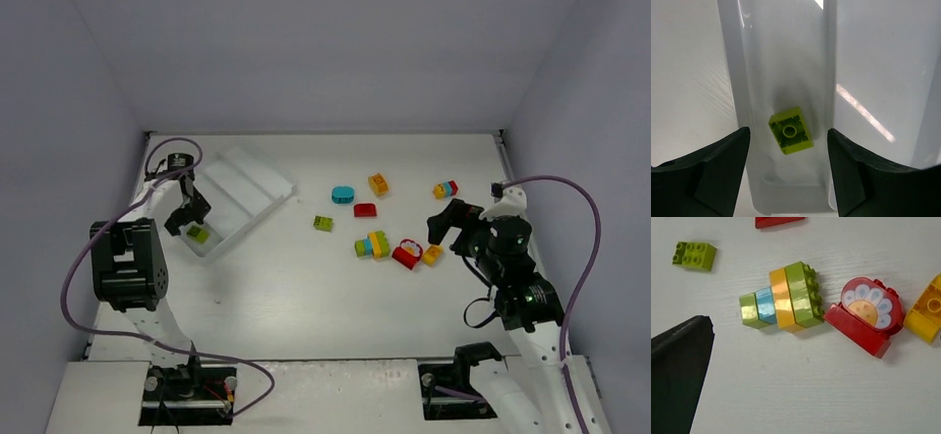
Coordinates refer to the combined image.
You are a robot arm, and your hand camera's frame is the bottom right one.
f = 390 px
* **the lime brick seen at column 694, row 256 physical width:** 3.3 centimeters
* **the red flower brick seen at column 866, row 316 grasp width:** 6.2 centimeters
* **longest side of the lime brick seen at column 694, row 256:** 5.2 centimeters
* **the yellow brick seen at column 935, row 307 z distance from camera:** 35.7 centimeters
